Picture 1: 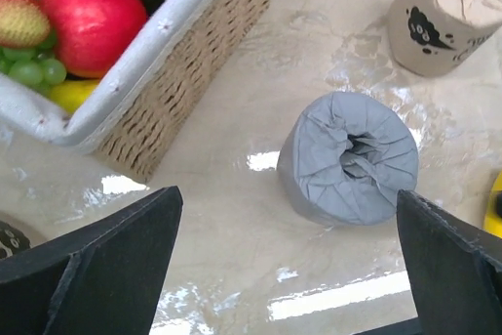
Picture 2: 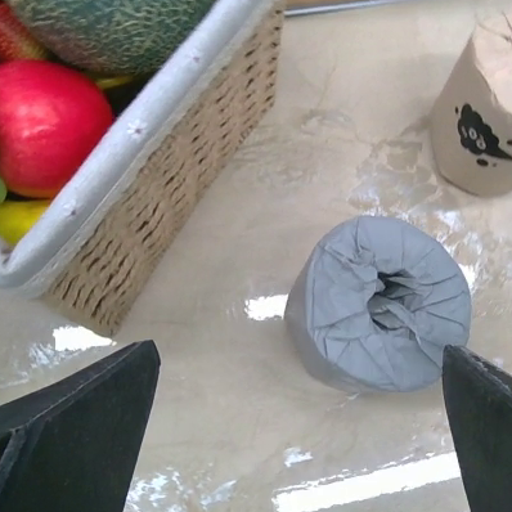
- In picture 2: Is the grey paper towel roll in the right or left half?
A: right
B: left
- A
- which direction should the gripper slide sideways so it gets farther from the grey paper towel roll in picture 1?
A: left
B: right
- A
